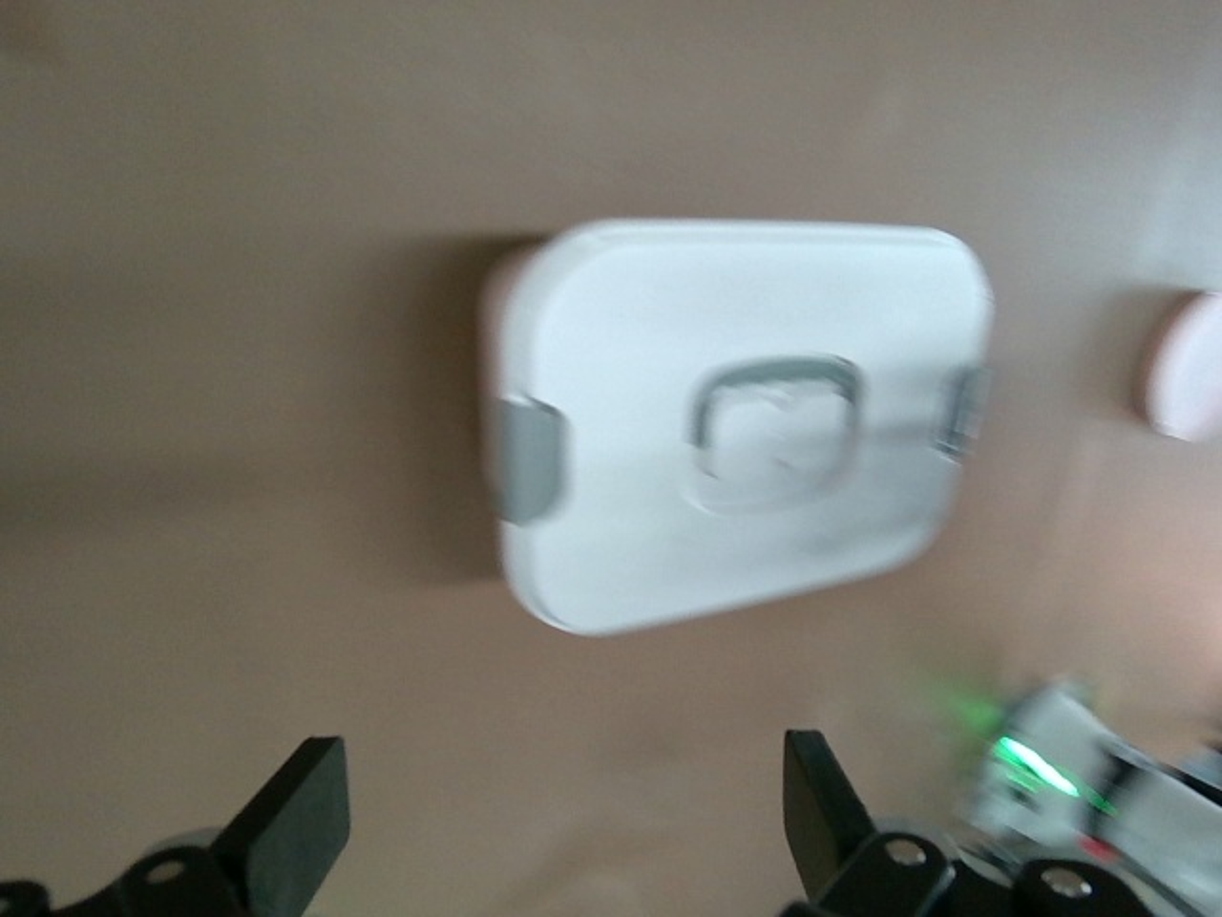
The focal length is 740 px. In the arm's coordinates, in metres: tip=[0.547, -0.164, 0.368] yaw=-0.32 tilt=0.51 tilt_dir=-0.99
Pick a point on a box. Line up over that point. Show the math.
Box: at (737, 411)
Spot straight below the gripper: (366, 362)
Offset right in the image ~ 0.190 m
Offset up in the image ~ -0.018 m
Image right, in the arm's axes = (cos(yaw), sin(yaw)) = (cos(-0.32), sin(-0.32)) = (0.949, -0.315)
Image up, in the arm's axes = (-sin(yaw), cos(yaw)) = (0.315, 0.949)
Move = offset right * image right + offset up * image up = 0.190 * (0.949, -0.315) + (-0.018) * (0.315, 0.949) = (0.175, -0.077) m
New position = tip + move = (0.547, -0.164) + (0.175, -0.077) = (0.722, -0.241) m
Length of the move = sqrt(0.175**2 + (-0.077)**2) = 0.191 m
Lined up to begin with (within 0.02 m)? 0.191 >= 0.02, so no
